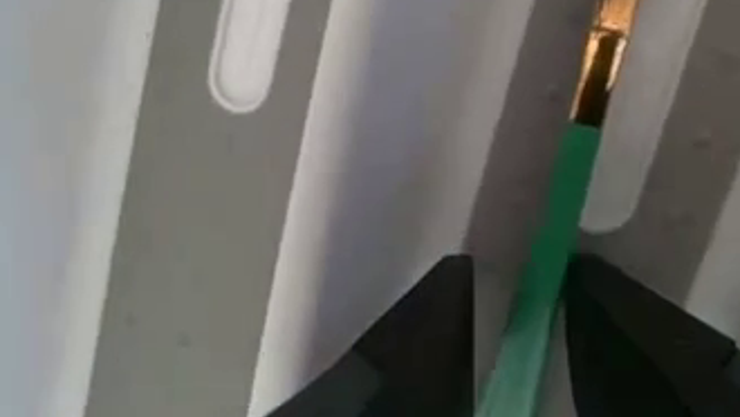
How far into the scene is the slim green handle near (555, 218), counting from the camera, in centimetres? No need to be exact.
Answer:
10 cm
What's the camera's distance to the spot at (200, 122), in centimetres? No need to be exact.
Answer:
12 cm
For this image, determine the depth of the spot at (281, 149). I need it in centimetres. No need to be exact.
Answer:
12 cm
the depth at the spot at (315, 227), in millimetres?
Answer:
119 mm
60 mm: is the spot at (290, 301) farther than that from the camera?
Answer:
yes
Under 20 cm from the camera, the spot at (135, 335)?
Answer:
yes
